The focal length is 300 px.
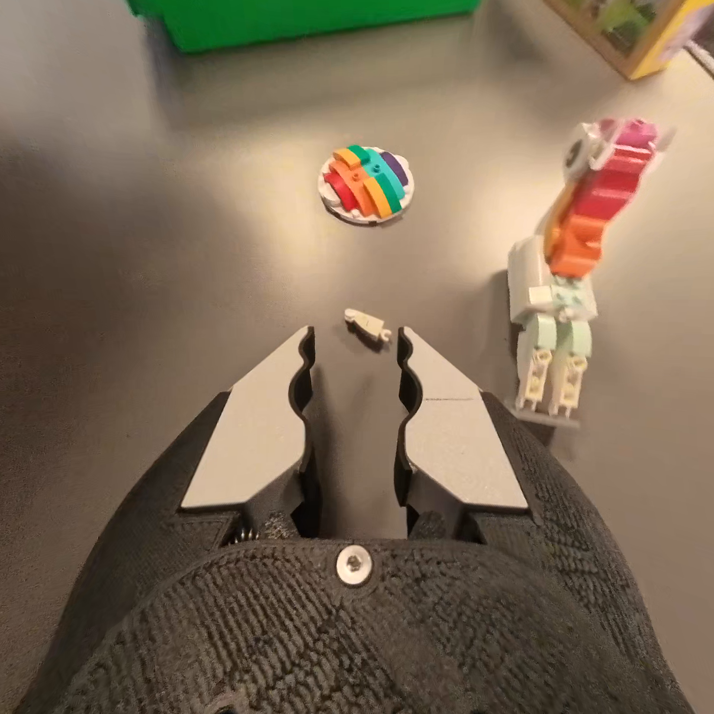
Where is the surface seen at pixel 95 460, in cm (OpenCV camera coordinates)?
(-12.8, 5.0, 14.6)

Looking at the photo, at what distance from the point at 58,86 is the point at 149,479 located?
33.6 centimetres

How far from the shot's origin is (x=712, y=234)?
0.199m

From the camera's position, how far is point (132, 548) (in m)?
0.056

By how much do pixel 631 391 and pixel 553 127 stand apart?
20.4 cm

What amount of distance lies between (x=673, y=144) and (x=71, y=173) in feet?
1.416

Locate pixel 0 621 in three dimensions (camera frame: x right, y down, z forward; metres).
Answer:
(-0.148, 0.110, 0.125)

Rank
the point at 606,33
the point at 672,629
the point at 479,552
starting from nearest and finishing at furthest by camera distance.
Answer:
1. the point at 479,552
2. the point at 672,629
3. the point at 606,33

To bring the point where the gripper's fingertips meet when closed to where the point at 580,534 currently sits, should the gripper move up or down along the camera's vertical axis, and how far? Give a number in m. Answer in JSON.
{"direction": "down", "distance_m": 0.048}

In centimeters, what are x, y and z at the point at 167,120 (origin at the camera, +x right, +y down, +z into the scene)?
(-13.9, -17.4, 22.0)

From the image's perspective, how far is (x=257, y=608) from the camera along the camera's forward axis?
0.148ft

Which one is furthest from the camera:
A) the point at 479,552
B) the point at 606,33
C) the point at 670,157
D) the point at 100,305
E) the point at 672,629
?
the point at 606,33

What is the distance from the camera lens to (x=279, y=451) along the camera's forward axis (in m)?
0.075

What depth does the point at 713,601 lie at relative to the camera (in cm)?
13.2

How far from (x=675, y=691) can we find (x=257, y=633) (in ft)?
0.189

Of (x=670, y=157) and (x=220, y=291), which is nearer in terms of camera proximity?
(x=220, y=291)

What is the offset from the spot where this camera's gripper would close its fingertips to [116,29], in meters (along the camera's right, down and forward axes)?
(-0.202, -0.262, 0.099)

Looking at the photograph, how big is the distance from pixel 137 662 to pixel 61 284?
21.4 cm

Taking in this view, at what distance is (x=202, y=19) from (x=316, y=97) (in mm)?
100

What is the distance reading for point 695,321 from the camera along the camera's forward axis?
0.177m

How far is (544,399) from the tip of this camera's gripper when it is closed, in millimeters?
107

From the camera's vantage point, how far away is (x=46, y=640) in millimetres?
123

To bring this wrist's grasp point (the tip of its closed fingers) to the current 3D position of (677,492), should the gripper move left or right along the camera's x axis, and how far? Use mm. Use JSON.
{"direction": "right", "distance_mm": 157}

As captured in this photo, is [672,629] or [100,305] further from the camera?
[100,305]

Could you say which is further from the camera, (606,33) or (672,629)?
(606,33)

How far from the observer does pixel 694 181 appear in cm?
21.3

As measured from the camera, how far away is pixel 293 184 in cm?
20.4
